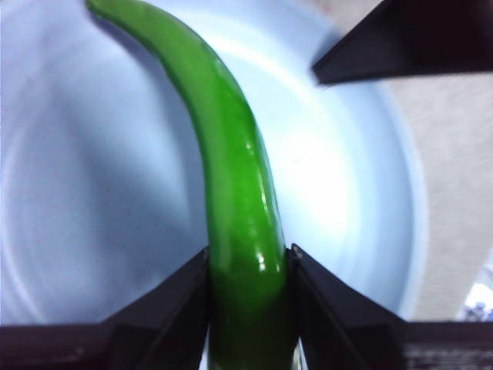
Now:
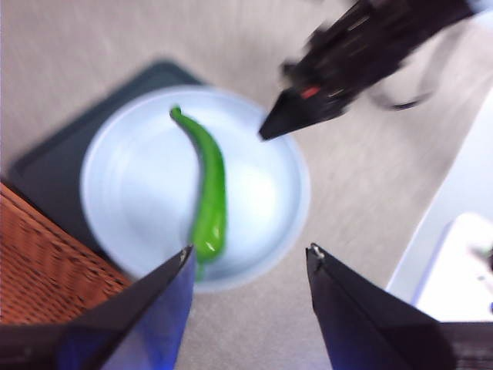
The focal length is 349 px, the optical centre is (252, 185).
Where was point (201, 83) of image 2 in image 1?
out of view
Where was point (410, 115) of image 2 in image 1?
out of view
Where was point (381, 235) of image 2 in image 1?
[459, 228]
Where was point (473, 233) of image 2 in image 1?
out of view
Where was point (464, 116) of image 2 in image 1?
out of view
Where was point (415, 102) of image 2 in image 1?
out of view
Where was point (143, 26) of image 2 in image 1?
out of view
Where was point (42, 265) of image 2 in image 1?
out of view
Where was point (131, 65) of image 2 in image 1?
out of view
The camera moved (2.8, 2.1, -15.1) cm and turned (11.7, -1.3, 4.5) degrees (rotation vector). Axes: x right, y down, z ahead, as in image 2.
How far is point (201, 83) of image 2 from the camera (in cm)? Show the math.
Same point in image 1: out of view, so can't triangulate
Estimated depth ≈ 50.5 cm
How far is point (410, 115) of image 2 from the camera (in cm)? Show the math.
Same point in image 1: out of view, so can't triangulate
Estimated depth ≈ 54.1 cm
